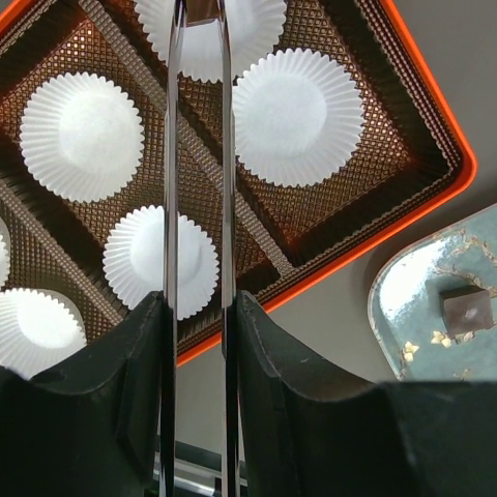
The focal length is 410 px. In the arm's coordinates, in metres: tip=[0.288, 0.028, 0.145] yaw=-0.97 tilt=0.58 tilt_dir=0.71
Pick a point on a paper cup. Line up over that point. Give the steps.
Paper cup: pixel (82, 137)
Going straight down, the gripper lands at: (213, 229)
Gap right in the picture: about -0.082 m
Gap up in the picture: about 0.056 m
Picture right, in the arm's axes = (cos(yaw), sin(yaw)) = (cos(-0.97), sin(-0.97)) = (0.565, -0.825)
Picture up, in the arm's axes = (-sin(yaw), cos(yaw)) = (0.825, 0.565)
Move = gap right * picture right + gap up * picture up = -0.082 * (0.565, -0.825) + 0.056 * (0.825, 0.565) = (0.000, 0.099) m
New position = tip + move = (0.288, 0.028) + (0.000, 0.099) = (0.288, 0.127) m
Length of the move = sqrt(0.000^2 + 0.099^2) = 0.099 m
Lined up already (within 0.02 m)? 0.099 >= 0.02, so no
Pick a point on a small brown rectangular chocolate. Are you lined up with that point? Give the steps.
Small brown rectangular chocolate: pixel (466, 304)
Going straight down, the gripper lands at: (213, 229)
Gap right in the picture: about 0.161 m
Gap up in the picture: about -0.047 m
Picture right, in the arm's axes = (cos(yaw), sin(yaw)) = (cos(-0.97), sin(-0.97)) = (0.565, -0.825)
Picture up, in the arm's axes = (-sin(yaw), cos(yaw)) = (0.825, 0.565)
Move = gap right * picture right + gap up * picture up = 0.161 * (0.565, -0.825) + (-0.047) * (0.825, 0.565) = (0.052, -0.159) m
New position = tip + move = (0.288, 0.028) + (0.052, -0.159) = (0.340, -0.131) m
Length of the move = sqrt(0.052^2 + (-0.159)^2) = 0.167 m
Lined up (within 0.02 m)? 0.167 >= 0.02, so no
